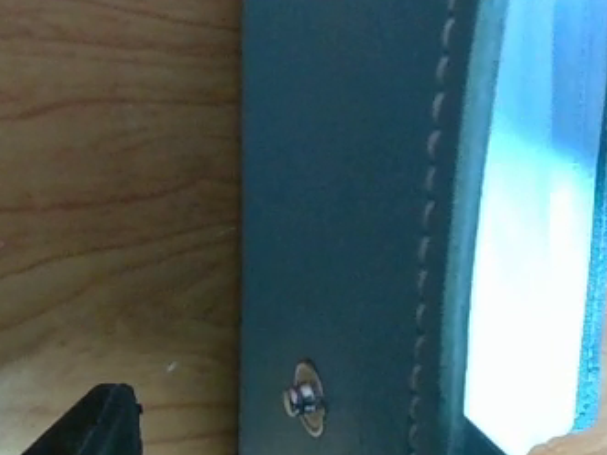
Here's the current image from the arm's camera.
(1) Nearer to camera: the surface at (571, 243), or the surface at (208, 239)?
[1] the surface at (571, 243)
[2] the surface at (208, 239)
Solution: [2] the surface at (208, 239)
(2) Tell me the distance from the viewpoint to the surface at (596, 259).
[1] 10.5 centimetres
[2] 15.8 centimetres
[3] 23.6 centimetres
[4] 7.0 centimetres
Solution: [2] 15.8 centimetres
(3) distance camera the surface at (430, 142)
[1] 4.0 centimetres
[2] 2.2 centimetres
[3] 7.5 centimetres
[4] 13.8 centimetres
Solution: [3] 7.5 centimetres
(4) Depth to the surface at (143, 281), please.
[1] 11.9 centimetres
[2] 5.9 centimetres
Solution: [1] 11.9 centimetres
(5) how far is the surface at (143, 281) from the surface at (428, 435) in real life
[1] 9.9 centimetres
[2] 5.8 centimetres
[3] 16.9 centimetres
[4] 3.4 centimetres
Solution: [2] 5.8 centimetres
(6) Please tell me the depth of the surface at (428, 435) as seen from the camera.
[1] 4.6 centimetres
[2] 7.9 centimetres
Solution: [2] 7.9 centimetres
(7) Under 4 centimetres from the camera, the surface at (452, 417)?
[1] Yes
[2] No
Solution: [2] No
